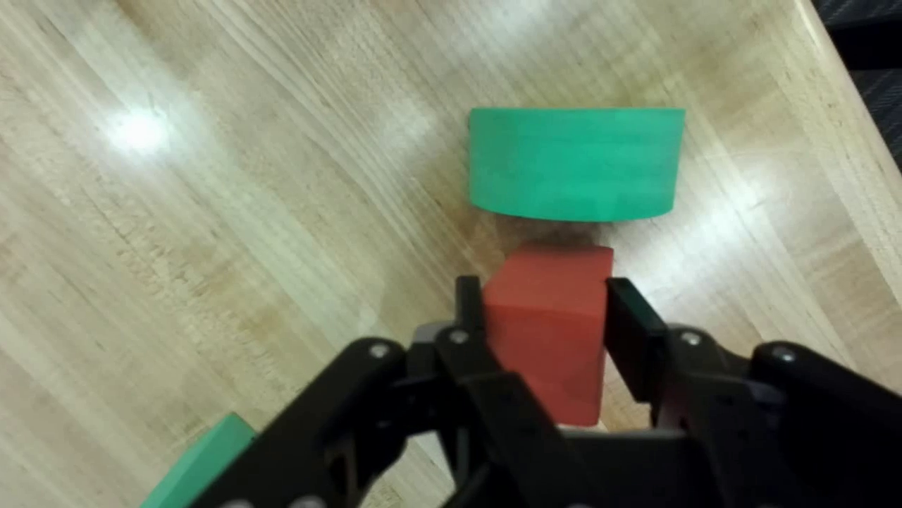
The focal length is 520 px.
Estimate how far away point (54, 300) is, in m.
0.242
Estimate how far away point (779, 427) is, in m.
0.115
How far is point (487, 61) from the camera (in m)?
0.203
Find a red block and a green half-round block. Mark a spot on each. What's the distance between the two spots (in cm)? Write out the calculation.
Red block: at (546, 290), depth ≈ 16.5 cm
Green half-round block: at (568, 164), depth ≈ 17.4 cm
Offset across the image ≈ 4.3 cm
Depth offset = 17.4 − 16.5 = 0.9 cm
Distance = √(offset across the image² + depth offset²) = √(4.3² + 0.9²) = 4.4 cm
